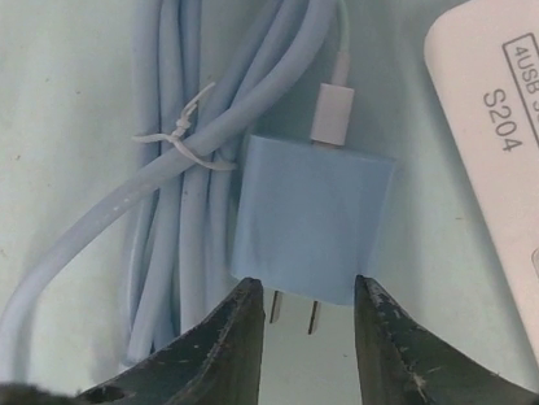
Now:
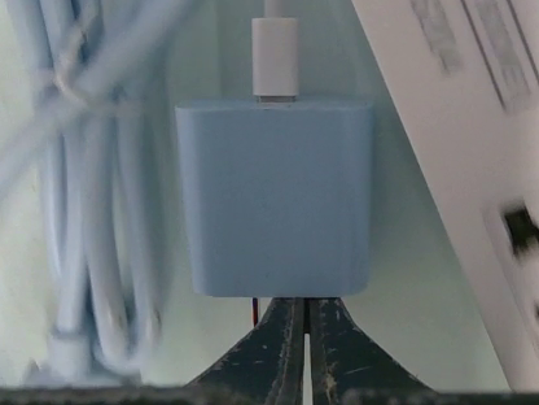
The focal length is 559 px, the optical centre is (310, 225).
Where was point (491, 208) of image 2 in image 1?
[537, 247]
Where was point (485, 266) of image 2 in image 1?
[532, 298]
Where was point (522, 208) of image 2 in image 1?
out of view
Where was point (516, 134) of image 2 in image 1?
out of view
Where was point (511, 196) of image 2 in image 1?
out of view
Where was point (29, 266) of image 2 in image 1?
[82, 302]
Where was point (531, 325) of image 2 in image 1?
out of view
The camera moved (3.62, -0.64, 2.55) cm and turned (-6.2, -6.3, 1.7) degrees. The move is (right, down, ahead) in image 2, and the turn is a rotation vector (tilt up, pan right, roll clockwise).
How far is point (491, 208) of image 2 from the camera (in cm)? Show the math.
In image 1: (537, 247)
Lens distortion: small
Corrected for the turn = (537, 247) rotated by (6.2, 6.3, -1.7) degrees = (613, 178)
Parallax in x = 613 - 491 = 122 px
Pixels from centre = 613 - 310 = 303 px
Depth = (focal length × move right - pixels from centre × move ahead) / parallax = (559 × 3.62 - 303 × 2.55) / 122 = (2023.58 - 772.65) / 122 = 1250.93 / 122 = 10.3 cm
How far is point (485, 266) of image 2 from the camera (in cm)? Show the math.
In image 1: (532, 298)
Lens distortion: small
Corrected for the turn = (532, 298) rotated by (6.2, 6.3, -1.7) degrees = (606, 231)
Parallax in x = 606 - 485 = 121 px
Pixels from centre = 606 - 310 = 296 px
Depth = (focal length × move right - pixels from centre × move ahead) / parallax = (559 × 3.62 - 296 × 2.55) / 121 = (2023.58 - 754.8) / 121 = 1268.78 / 121 = 10.5 cm
